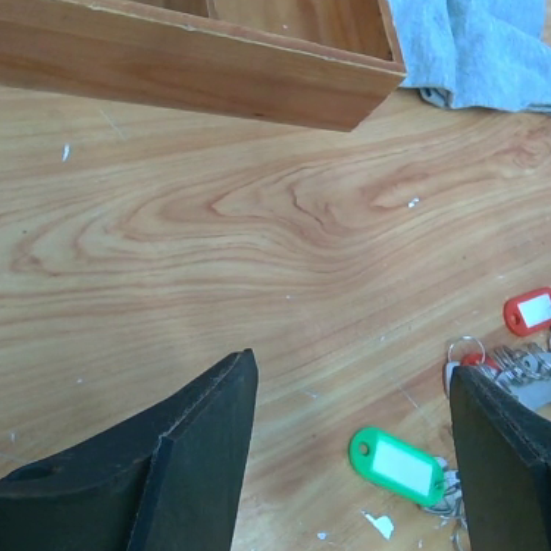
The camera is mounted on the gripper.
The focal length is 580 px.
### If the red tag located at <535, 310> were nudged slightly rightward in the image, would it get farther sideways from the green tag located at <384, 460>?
yes

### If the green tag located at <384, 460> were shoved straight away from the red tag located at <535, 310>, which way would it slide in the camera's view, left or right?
left

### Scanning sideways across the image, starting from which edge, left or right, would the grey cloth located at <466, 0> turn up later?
left

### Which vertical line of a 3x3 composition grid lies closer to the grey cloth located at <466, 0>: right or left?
right

